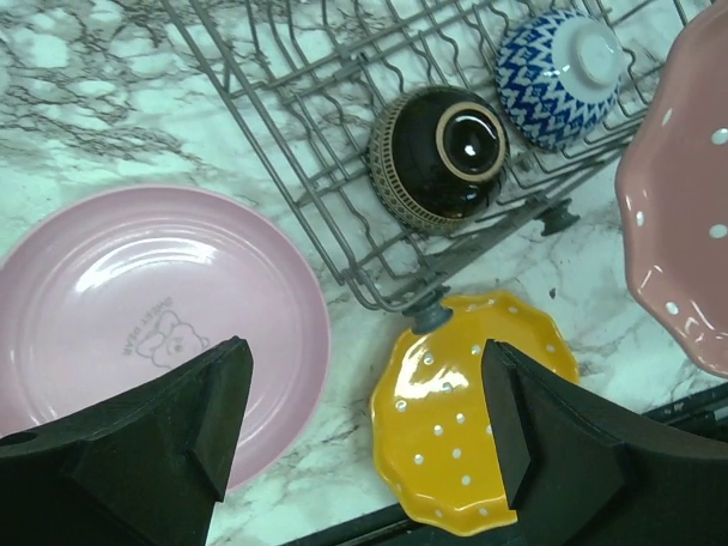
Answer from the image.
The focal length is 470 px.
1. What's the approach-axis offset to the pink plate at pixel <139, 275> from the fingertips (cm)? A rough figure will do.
12 cm
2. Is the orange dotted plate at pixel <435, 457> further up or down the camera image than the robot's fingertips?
down
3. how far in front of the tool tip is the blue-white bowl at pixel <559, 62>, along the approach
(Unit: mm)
285 mm
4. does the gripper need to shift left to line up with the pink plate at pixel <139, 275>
yes
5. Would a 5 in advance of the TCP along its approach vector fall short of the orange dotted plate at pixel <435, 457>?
no
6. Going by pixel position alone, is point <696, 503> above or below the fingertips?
below
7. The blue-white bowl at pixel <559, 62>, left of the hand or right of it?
right
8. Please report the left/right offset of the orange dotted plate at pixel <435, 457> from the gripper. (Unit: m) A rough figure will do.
0.05 m to the right
